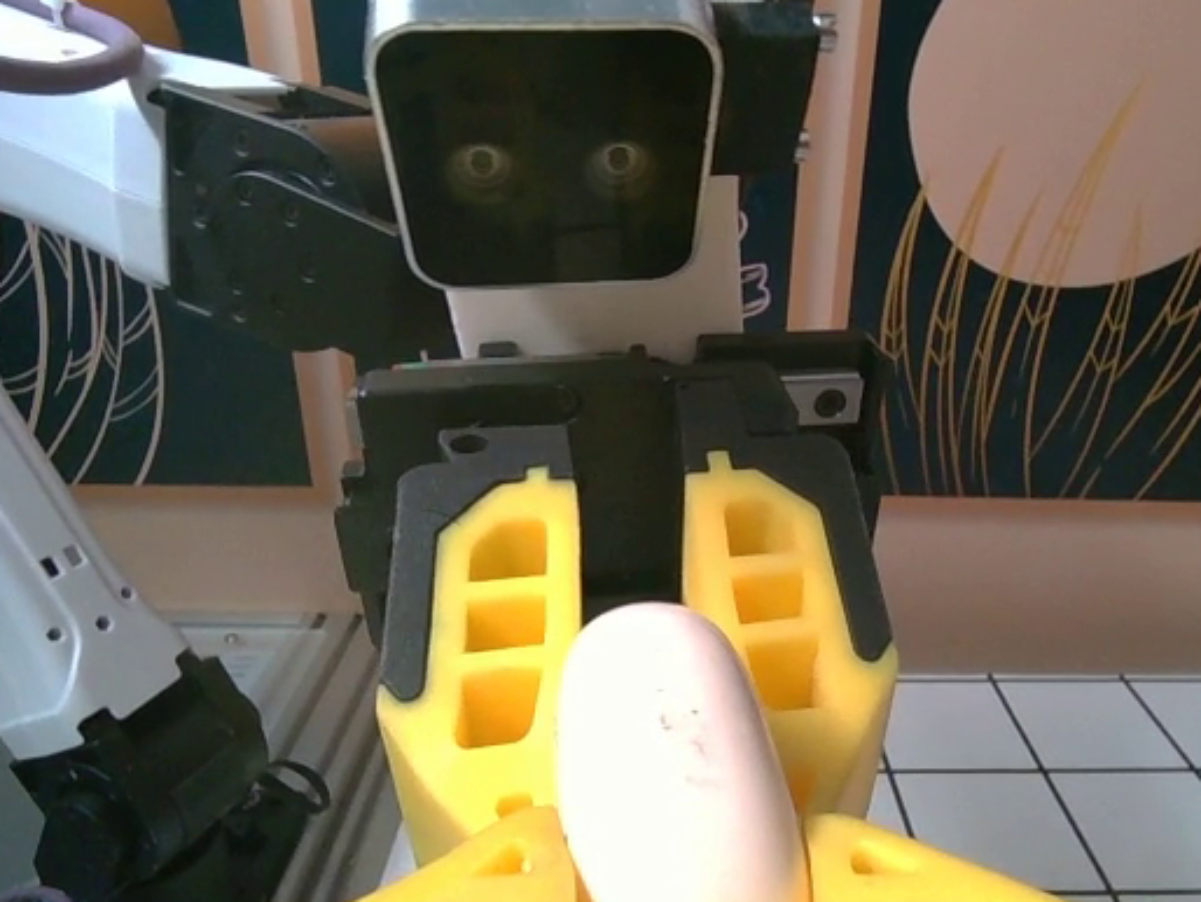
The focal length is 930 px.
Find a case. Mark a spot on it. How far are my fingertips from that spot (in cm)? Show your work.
Where the fingertips would meet: pixel (695, 871), depth ≈ 9.3 cm
Case: pixel (676, 755), depth ≈ 8.2 cm
Ahead = object depth − fingertip depth = 8.2 − 9.3 = -1.1 cm
Right of the fingertips ≈ -0.2 cm
Down from the fingertips ≈ -1.4 cm
Total distance = √(ahead² + right² + down²) = √((-1.1)² + (-0.2)² + (-1.4)²) = 1.8 cm
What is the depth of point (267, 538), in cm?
70.9
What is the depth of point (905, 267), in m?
0.637
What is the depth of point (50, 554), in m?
0.355
